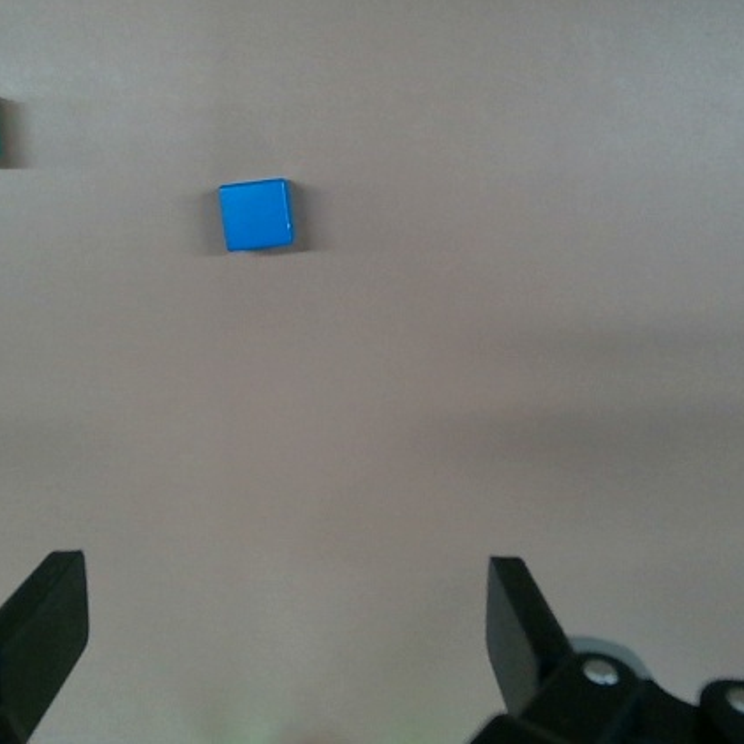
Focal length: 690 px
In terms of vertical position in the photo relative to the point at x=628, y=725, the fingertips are further up.
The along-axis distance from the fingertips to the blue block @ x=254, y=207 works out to 36.1 cm.
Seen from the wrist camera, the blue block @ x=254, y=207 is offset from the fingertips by 4.9 cm left.
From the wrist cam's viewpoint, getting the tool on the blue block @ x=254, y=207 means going up.
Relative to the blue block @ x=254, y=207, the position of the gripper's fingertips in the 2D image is lower.
